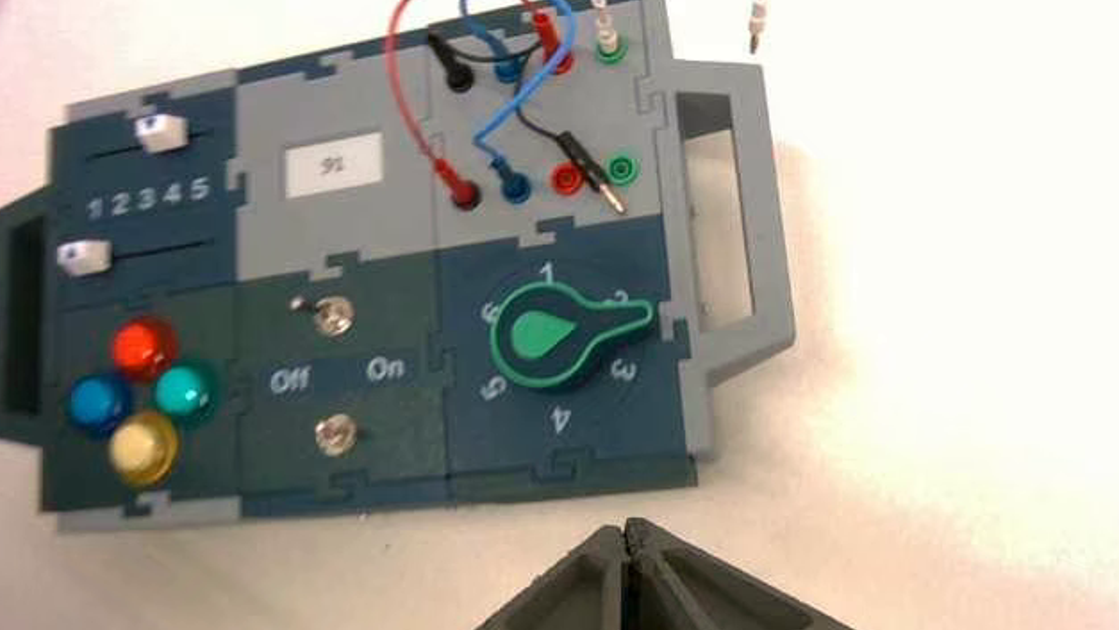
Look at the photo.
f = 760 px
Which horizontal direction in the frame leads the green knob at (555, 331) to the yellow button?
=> Left.
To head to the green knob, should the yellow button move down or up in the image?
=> Up.
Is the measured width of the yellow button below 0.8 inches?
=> Nope.
